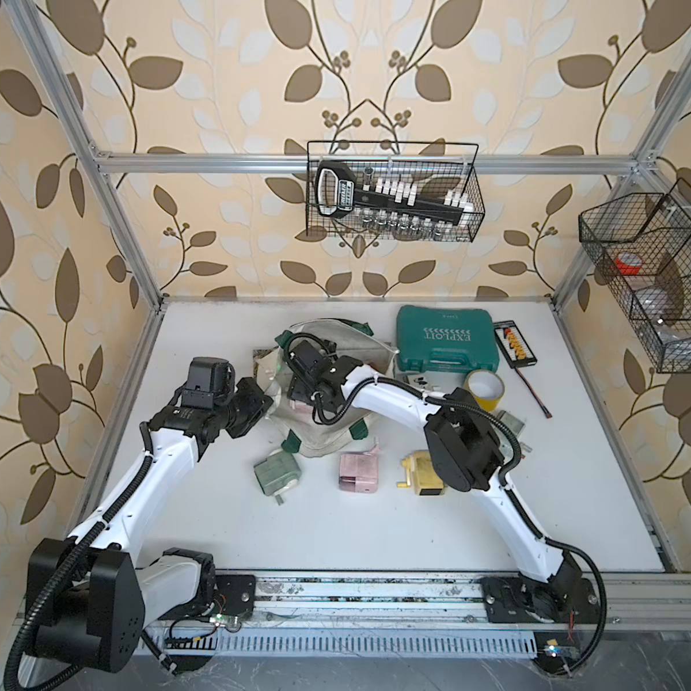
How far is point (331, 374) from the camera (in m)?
0.74
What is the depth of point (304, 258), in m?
1.15
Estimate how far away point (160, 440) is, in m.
0.56
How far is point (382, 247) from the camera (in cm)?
111.5
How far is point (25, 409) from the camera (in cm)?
74.3
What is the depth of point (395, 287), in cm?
122.0
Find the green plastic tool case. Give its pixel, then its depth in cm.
(434, 340), 106.7 cm
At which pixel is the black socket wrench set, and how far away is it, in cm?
(374, 204), 86.9 cm
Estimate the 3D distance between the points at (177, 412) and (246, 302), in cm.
65.2
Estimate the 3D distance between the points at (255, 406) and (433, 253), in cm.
66.2
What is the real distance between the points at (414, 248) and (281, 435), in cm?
61.4
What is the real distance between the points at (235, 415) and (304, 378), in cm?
14.1
